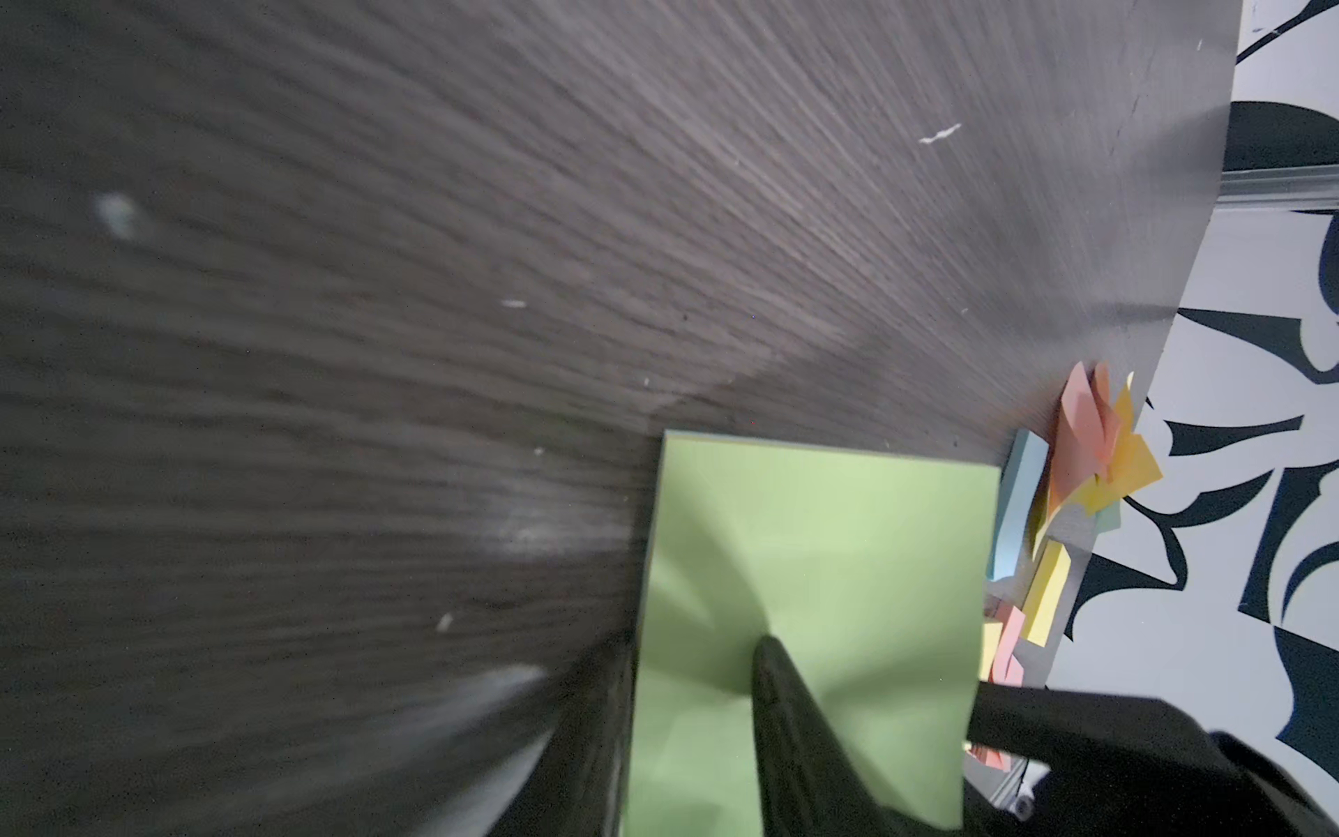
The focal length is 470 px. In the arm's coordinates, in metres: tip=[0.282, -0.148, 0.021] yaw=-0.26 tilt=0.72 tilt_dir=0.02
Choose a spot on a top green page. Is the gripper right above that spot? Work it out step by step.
Top green page: at (817, 566)
Where the gripper would land: (682, 667)
Gap right in the picture ≈ 0.023 m
Gap up in the picture ≈ 0.019 m
Picture right, in the arm's axes = (cos(yaw), sin(yaw)) = (cos(-0.26), sin(-0.26)) = (0.966, -0.257)
Picture up, in the arm's axes = (-sin(yaw), cos(yaw)) = (0.257, 0.966)
Move = gap right · picture right + gap up · picture up = 0.023 · (0.966, -0.257) + 0.019 · (0.257, 0.966) = (0.027, 0.012) m
Goal = tip + move = (0.282, -0.148) + (0.027, 0.012) = (0.309, -0.136) m
Distance to move = √(0.027² + 0.012²) = 0.030 m
Lined up (within 0.02 m)? 0.030 ≥ 0.02, so no
